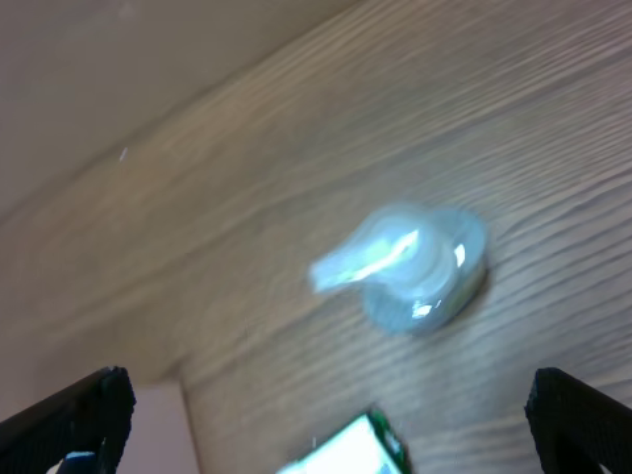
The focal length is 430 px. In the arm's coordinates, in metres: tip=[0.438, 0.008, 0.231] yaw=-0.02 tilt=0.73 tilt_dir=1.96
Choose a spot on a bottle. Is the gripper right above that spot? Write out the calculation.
Bottle: at (411, 256)
Where the gripper would land: (433, 353)
Error right in the image: about 0.010 m (measured in the arm's xy plane; from this camera angle, the point appears left of the landing spot)
Error up in the image: about 0.044 m
Image right, in the arm's axes = (cos(yaw), sin(yaw)) = (cos(-0.02), sin(-0.02)) = (1.000, -0.020)
Image up, in the arm's axes = (-sin(yaw), cos(yaw)) = (0.020, 1.000)
Move = error right * image right + error up * image up = 0.010 * (1.000, -0.020) + 0.044 * (0.020, 1.000) = (0.011, 0.044) m
New position = tip + move = (0.438, 0.008) + (0.011, 0.044) = (0.449, 0.052) m
Distance to move = sqrt(0.011^2 + 0.044^2) = 0.045 m
Lined up (within 0.02 m)? 0.045 >= 0.02, so no
